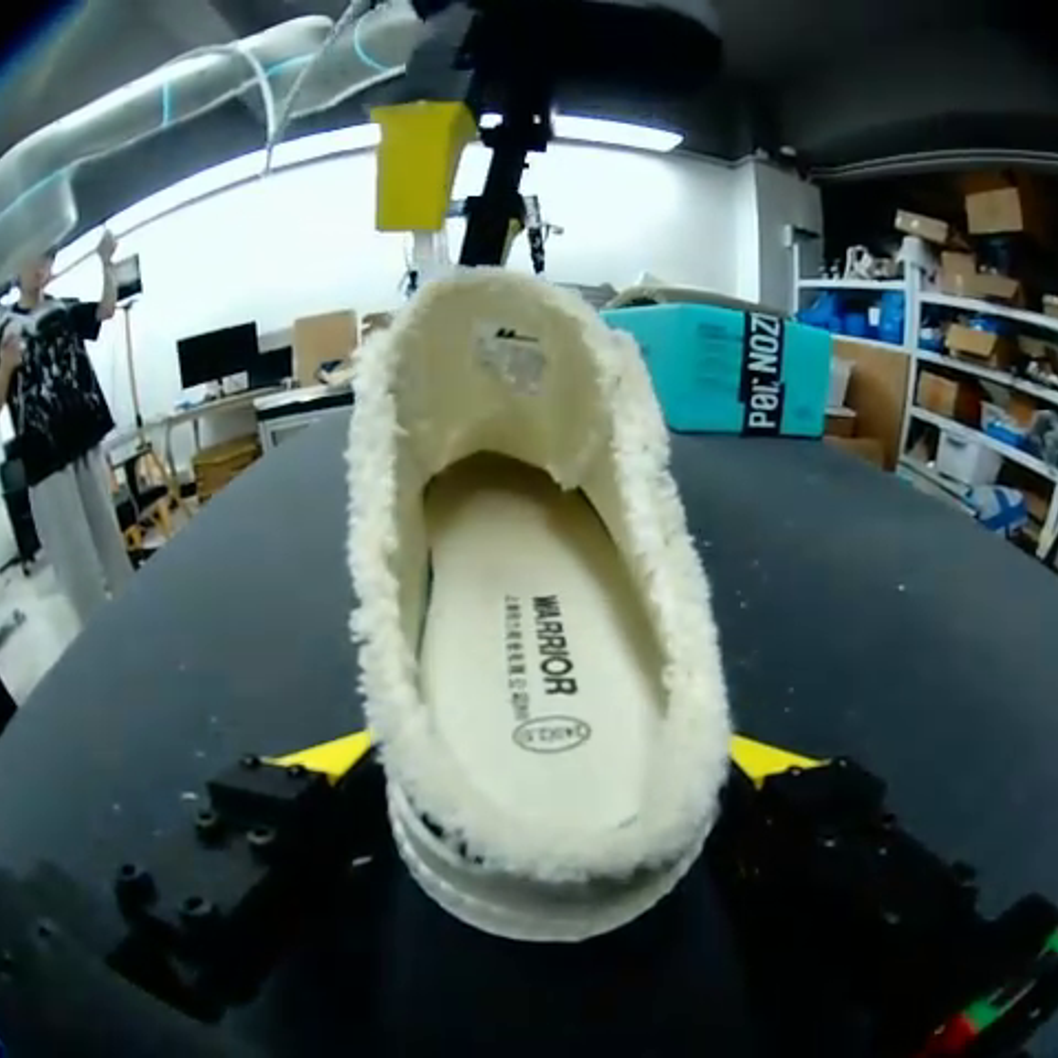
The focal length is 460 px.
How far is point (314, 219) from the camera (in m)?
2.226
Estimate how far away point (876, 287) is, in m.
2.061
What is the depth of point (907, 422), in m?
1.731
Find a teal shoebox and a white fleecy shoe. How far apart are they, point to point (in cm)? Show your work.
Teal shoebox: pixel (735, 369), depth ~ 45.1 cm
White fleecy shoe: pixel (543, 684), depth ~ 11.0 cm
Gap in the image plane ~ 32.6 cm
Depth gap = 45.1 - 11.0 = 34.1 cm
Total distance = sqrt(gap in the image plane**2 + depth gap**2) = sqrt(32.6**2 + 34.1**2) = 47.2 cm
